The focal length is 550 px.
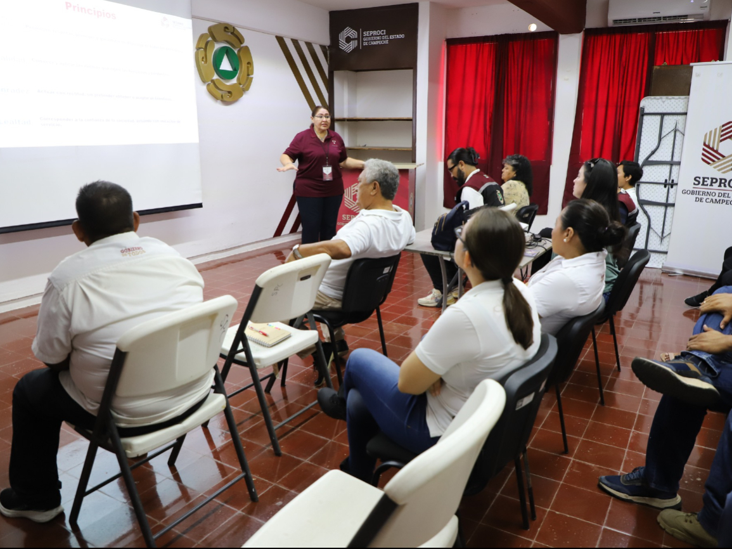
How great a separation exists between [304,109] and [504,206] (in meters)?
4.18

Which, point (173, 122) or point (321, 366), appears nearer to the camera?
point (321, 366)

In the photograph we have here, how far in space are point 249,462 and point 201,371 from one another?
73 cm

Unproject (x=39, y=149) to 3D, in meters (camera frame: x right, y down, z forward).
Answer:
(-2.66, -1.02, 4.59)

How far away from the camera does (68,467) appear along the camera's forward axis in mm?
2458

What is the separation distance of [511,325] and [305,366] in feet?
6.87

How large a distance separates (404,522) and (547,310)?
60.2 inches

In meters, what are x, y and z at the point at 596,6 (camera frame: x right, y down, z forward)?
(2.77, -3.22, 6.53)

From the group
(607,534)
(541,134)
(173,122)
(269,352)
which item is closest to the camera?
(607,534)

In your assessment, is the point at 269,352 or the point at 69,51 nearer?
the point at 269,352

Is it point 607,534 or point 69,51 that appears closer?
point 607,534

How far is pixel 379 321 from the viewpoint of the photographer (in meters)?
3.45

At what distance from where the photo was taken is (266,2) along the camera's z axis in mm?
6782

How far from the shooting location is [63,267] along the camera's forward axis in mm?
1775

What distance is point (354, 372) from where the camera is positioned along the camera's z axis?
78.0 inches

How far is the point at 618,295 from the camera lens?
2914mm

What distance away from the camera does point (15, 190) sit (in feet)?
14.7

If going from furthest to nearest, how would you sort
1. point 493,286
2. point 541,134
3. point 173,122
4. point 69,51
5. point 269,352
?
point 541,134, point 173,122, point 69,51, point 269,352, point 493,286

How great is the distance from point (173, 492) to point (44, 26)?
405cm

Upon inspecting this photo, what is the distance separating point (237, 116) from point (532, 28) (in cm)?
387

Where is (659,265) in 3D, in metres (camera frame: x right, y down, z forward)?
(3.38, -0.10, 6.23)

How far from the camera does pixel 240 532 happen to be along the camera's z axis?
6.65 feet

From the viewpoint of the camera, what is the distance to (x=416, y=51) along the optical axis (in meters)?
7.39
